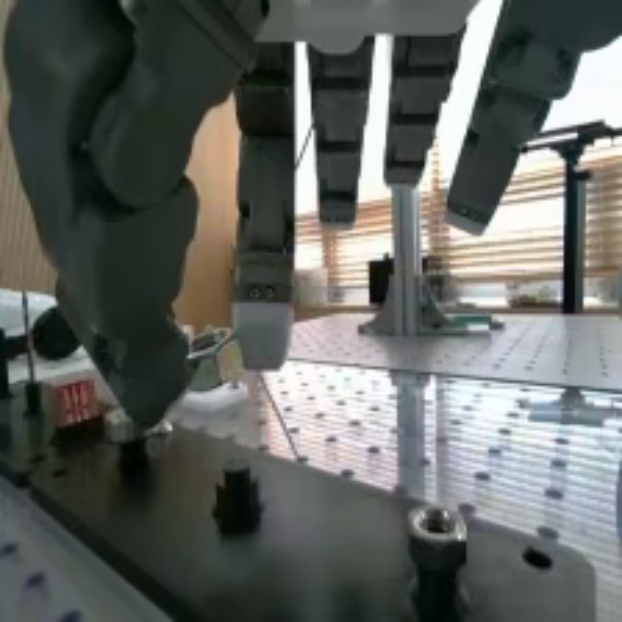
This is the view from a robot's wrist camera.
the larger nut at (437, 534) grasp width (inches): 0.4
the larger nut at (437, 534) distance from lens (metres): 0.092
